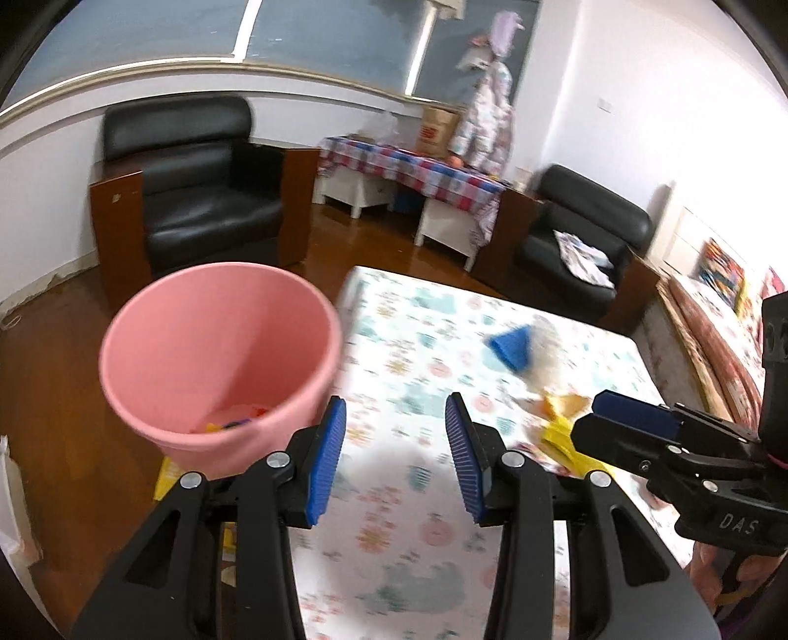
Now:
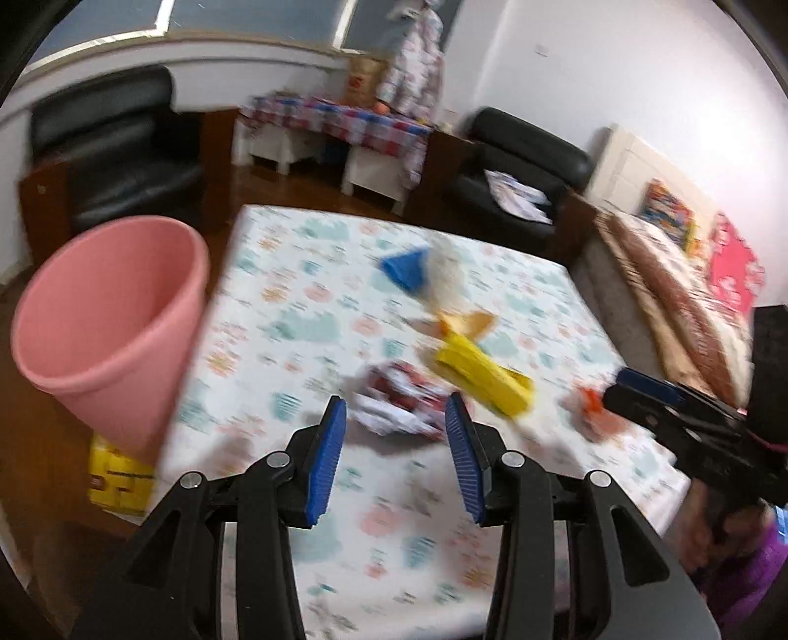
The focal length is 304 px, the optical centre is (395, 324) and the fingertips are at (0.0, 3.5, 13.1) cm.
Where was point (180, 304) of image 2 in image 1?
[322, 373]
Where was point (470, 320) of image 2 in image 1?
[566, 401]
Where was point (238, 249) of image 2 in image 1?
[358, 315]
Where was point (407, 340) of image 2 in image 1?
[516, 418]
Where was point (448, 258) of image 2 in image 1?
[550, 340]
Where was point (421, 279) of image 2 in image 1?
[526, 359]
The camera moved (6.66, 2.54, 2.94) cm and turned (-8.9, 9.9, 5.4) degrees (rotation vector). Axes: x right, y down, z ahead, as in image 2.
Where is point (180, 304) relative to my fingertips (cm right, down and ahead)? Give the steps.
Same point in image 1: (322, 373)
Lens distortion: too large to triangulate
Depth ≈ 17.8 cm
Right of the camera ≈ -15.4 cm
Down from the camera ≈ -1.4 cm
Offset = (right, down, depth) − fingertips = (-15.4, -1.4, 17.8) − (0.0, 3.5, 13.1) = (-15.4, -4.9, 4.7) cm
Between the fingers? no
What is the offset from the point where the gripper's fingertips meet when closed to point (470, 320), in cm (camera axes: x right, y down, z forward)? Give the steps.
Same point in image 1: (566, 401)
Lens distortion: too large to triangulate
Depth ≈ 29.7 cm
Right of the camera ≈ 7.5 cm
Down from the camera ≈ -0.4 cm
Offset = (right, down, depth) − fingertips = (7.5, -0.4, 29.7) − (0.0, 3.5, 13.1) = (7.5, -3.9, 16.6) cm
Between the fingers? no
